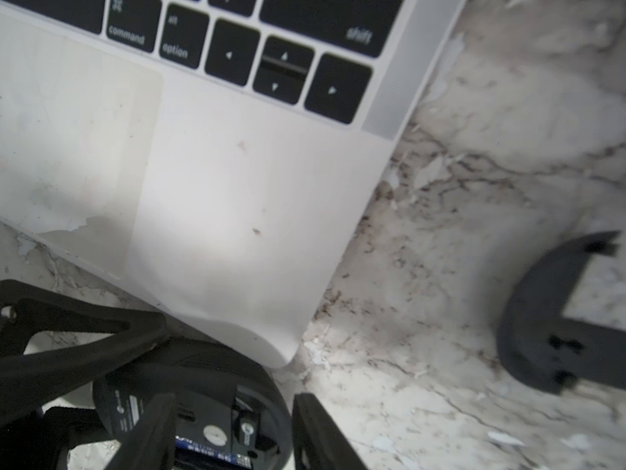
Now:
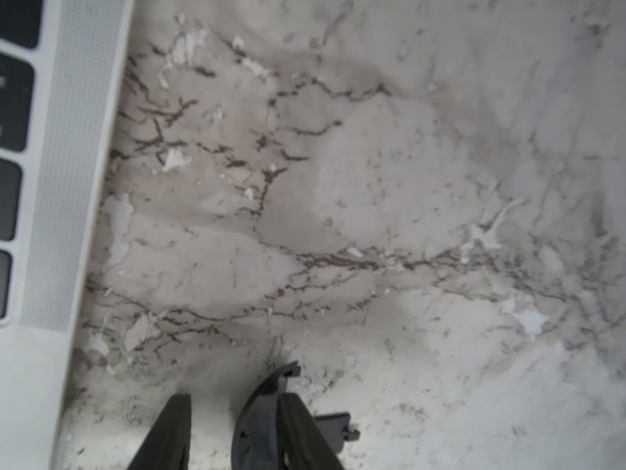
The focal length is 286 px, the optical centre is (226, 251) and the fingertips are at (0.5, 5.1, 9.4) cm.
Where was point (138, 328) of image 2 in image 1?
[431, 168]
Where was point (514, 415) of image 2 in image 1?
out of view
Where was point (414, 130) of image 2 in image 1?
out of view
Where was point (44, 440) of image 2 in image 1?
[340, 244]
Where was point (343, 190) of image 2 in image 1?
out of view
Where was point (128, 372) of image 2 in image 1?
[408, 211]
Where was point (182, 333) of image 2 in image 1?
[472, 181]
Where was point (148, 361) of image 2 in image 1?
[430, 203]
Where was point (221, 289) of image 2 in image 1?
[531, 139]
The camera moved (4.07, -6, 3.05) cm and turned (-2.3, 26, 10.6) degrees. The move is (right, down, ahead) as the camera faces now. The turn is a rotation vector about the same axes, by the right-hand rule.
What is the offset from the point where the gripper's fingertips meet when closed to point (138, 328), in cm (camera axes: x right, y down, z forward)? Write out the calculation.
Match in image 1: (431, 168)
Lens distortion: small
Without the rotation = (431, 168) rotated by (2.3, -26, -10.6) degrees = (261, 151)
Disparity in y = 151 − 328 = -177 px
Pixels from centre = 151 − 251 = -100 px
Depth = (focal length × move down − pixels from centre × move ahead) / disparity = (286 × (-6) − (-100) × 3.05) / (-177) = (-1716 − (-305)) / (-177) = -1411 / (-177) = 8.0 cm
Right of the camera ≈ -2.5 cm
Down from the camera ≈ 2.0 cm
From the fingertips = (right, down, depth) − fingertips = (-2.5, 2.0, 8.0) − (0.5, 5.1, 9.4) = (-3.0, -3.1, -1.4) cm
Between the fingers? no
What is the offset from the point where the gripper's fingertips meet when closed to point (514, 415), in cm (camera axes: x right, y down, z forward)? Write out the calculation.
Match in image 1: out of view, so can't triangulate
Estimated depth ≈ 14.7 cm
Right of the camera ≈ 14.9 cm
Down from the camera ≈ 7.9 cm
From the fingertips = (right, down, depth) − fingertips = (14.9, 7.9, 14.7) − (0.5, 5.1, 9.4) = (14.4, 2.8, 5.3) cm
Between the fingers? no
